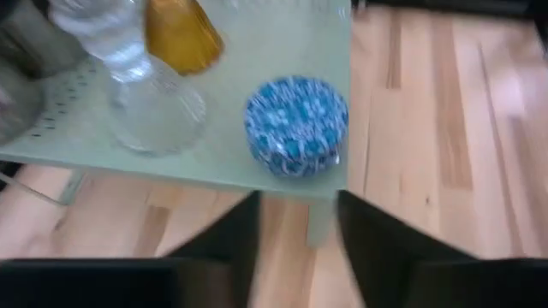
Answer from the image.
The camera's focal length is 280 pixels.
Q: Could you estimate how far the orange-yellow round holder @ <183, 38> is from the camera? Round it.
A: around 23 cm
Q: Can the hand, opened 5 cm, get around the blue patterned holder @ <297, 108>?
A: no
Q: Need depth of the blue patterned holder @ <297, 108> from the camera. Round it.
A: around 18 cm
